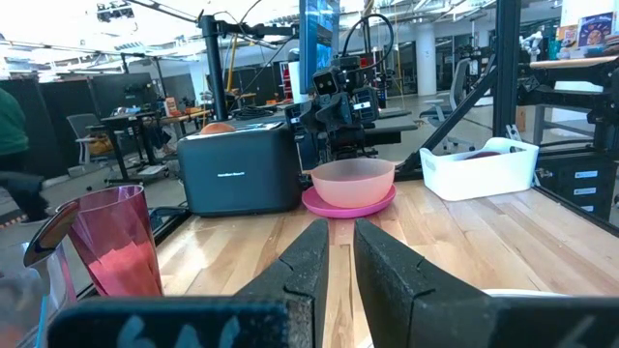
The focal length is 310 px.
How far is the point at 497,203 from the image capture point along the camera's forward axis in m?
0.58

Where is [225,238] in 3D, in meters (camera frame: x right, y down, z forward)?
(-0.161, 0.114, 0.583)

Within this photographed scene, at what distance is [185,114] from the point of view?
4587 millimetres

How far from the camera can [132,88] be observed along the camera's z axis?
406.6cm

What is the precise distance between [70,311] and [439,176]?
2.114 feet

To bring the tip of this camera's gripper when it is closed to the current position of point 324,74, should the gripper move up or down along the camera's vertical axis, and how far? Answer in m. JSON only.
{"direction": "up", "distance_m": 0.210}

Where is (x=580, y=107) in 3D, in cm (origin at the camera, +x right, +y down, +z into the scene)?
(63.3, -16.3, 73.1)

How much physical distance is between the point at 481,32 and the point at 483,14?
0.711ft

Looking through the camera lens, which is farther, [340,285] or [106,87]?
[106,87]

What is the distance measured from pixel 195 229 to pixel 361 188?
13.56 inches

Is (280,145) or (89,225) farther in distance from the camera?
(280,145)

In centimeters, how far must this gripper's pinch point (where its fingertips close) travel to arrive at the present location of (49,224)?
25.5

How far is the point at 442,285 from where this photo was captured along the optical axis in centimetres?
6.2

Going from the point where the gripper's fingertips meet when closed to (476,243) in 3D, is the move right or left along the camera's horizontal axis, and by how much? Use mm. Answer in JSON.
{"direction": "right", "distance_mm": 232}

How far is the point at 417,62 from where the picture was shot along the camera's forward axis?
411.9 centimetres

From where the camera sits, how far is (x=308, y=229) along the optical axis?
9.7 centimetres

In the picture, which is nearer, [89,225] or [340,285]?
[89,225]

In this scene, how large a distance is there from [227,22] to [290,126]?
2.531 feet

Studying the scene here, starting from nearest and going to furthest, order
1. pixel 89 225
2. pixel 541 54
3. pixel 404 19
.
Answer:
1. pixel 89 225
2. pixel 541 54
3. pixel 404 19

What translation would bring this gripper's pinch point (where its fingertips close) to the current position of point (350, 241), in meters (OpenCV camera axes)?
(0.052, 0.086, 0.403)

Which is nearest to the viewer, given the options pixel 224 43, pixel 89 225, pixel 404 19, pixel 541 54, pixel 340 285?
pixel 89 225

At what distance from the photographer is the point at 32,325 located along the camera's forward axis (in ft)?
0.83

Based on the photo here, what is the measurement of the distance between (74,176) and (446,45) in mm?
5523

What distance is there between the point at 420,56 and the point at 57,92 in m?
4.82

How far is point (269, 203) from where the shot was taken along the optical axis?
0.64m

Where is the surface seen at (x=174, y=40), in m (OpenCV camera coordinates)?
(-2.062, -2.050, 4.659)

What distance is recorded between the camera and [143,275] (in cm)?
38.1
